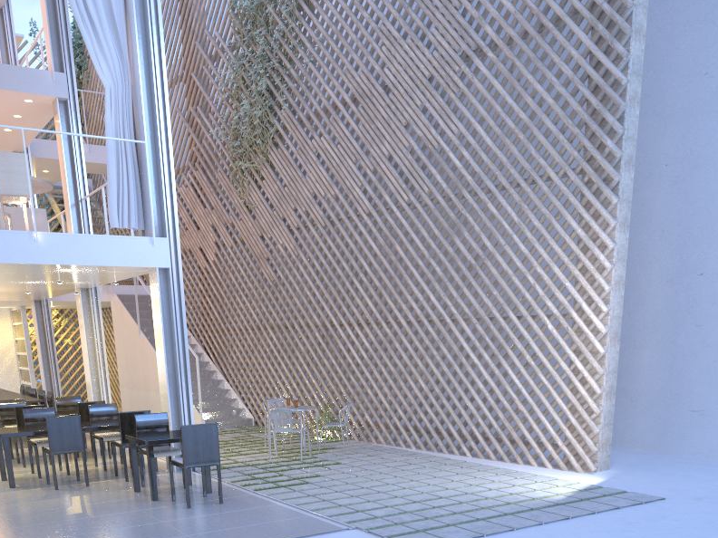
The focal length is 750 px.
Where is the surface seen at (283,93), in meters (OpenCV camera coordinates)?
(-0.62, -1.30, 7.02)

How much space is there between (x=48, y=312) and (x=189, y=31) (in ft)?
9.60

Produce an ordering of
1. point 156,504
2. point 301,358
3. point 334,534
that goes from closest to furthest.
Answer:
point 334,534 < point 156,504 < point 301,358

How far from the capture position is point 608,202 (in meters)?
4.60

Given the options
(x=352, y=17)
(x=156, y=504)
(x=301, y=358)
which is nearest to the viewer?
(x=156, y=504)

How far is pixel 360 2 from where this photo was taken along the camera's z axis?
6.29 meters

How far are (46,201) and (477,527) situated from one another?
27.5 feet

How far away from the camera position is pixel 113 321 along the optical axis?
8.36 meters

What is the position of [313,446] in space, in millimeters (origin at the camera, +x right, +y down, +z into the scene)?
(-352, 1296, 5732)

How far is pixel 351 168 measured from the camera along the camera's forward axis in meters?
6.22

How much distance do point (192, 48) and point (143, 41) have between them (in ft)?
11.0

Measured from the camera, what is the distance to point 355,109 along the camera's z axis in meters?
6.19

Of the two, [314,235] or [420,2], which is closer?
[420,2]

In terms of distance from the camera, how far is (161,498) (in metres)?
3.83

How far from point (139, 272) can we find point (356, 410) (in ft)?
6.61

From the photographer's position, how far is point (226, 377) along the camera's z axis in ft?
26.2

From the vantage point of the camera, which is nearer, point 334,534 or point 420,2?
point 334,534

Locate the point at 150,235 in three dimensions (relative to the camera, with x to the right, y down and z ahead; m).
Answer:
(-1.23, -0.17, 4.78)

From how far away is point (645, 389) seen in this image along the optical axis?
17.4ft

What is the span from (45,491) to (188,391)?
3.54 ft

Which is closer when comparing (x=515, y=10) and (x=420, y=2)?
(x=515, y=10)

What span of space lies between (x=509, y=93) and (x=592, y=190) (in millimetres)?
865

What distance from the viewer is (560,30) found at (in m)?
4.93
